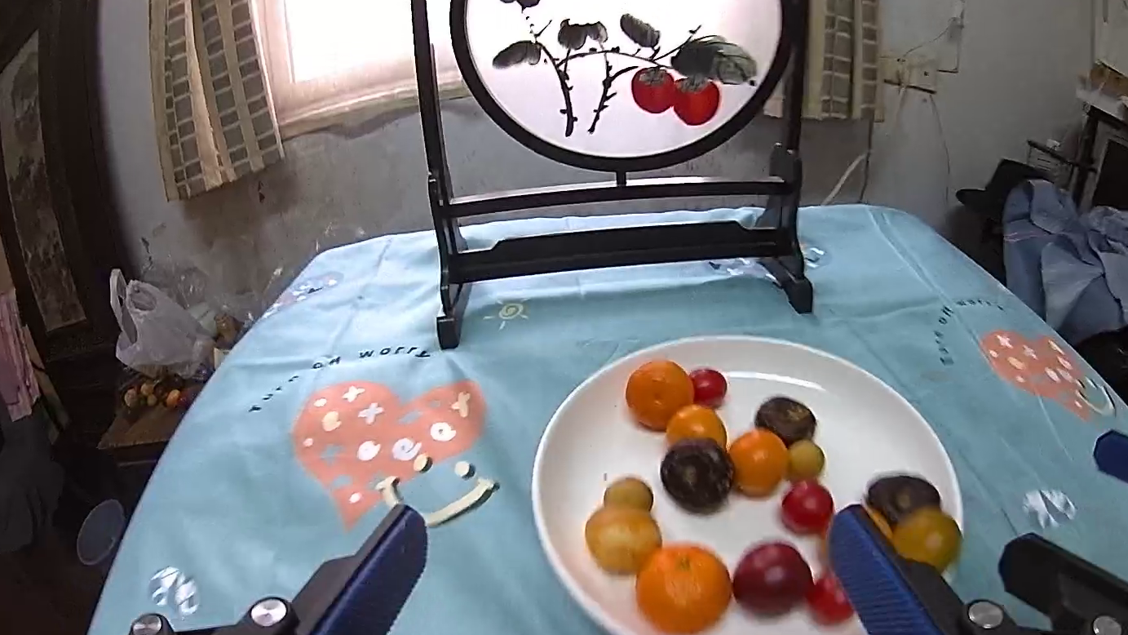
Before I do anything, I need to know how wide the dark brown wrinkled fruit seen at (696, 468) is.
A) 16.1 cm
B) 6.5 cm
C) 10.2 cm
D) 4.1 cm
D
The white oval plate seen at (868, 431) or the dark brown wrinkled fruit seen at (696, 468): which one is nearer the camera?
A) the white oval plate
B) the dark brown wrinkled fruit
B
